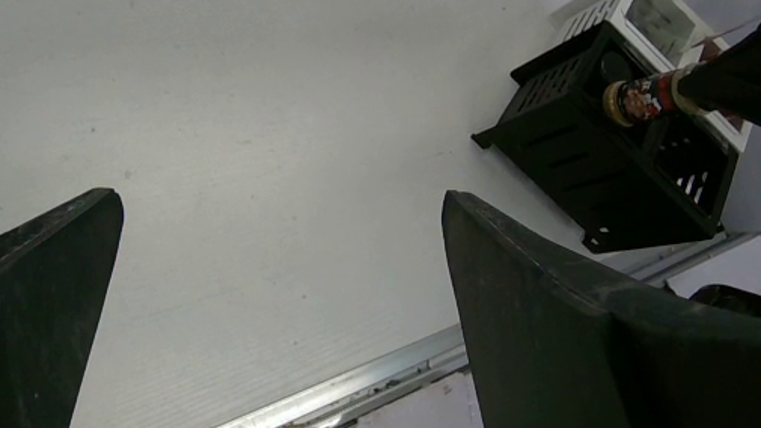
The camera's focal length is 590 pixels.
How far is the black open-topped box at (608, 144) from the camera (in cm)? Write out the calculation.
Real size ~ 23.4 cm
Endpoints: (524, 65), (706, 237)
Size in the image = sqrt((706 - 524)**2 + (237 - 65)**2) = 250 px
Distance from the camera = focal length * real size / size in the image = 590 * 23.4 / 250 = 55.2 cm
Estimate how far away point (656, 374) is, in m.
0.06
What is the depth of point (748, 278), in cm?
70.6
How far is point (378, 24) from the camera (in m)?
0.60
